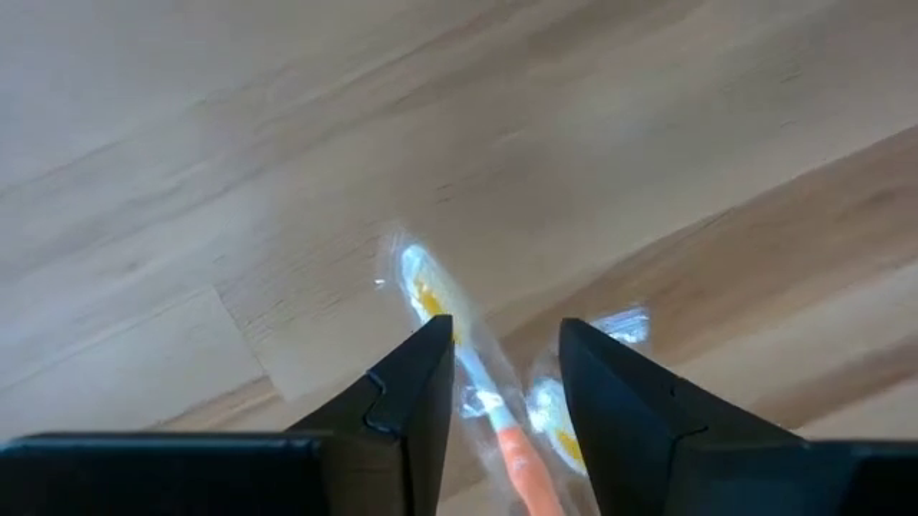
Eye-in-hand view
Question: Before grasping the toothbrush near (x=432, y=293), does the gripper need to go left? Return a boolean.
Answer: True

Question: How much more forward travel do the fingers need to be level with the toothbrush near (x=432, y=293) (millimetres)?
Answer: Roughly 32 mm ahead of the tips.

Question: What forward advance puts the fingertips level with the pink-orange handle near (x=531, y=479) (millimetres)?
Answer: 26 mm more.

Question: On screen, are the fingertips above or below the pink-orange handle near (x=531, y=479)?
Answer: In the image, the fingertips are above the pink-orange handle near (x=531, y=479).

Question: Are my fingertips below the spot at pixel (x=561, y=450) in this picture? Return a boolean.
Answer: False.

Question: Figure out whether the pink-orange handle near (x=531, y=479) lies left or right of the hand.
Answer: Right, that's it.

